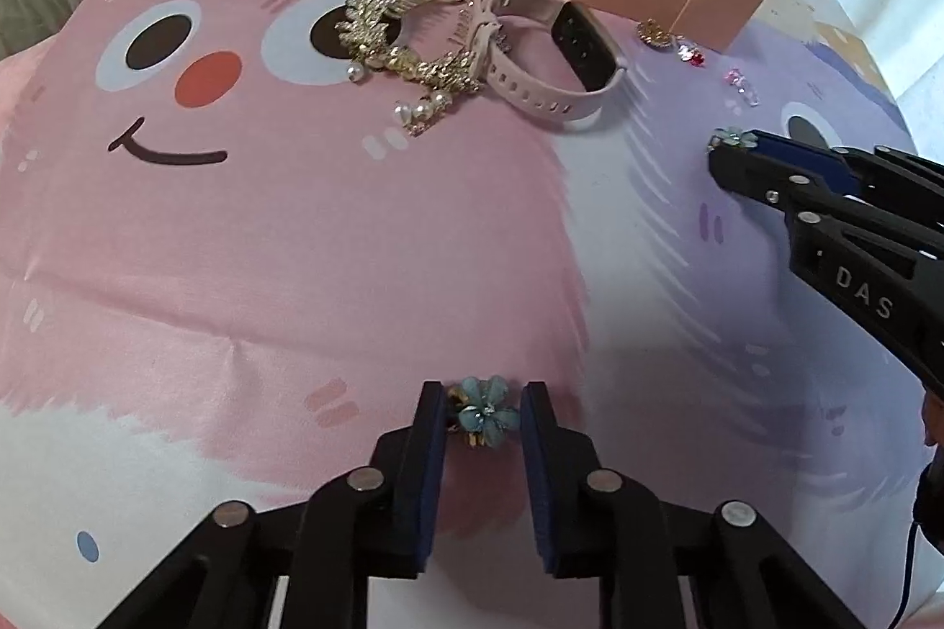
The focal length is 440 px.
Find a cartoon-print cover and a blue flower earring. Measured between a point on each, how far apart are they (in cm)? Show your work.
Cartoon-print cover: at (217, 275), depth ≈ 13.4 cm
Blue flower earring: at (480, 412), depth ≈ 12.4 cm
Offset in the image plane ≈ 9.9 cm
Depth offset = 13.4 - 12.4 = 1.0 cm
Distance = sqrt(offset in the image plane^2 + depth offset^2) = sqrt(9.9^2 + 1.0^2) = 10.0 cm
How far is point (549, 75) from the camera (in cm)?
17.4
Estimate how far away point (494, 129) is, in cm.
16.1
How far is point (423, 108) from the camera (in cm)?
15.6
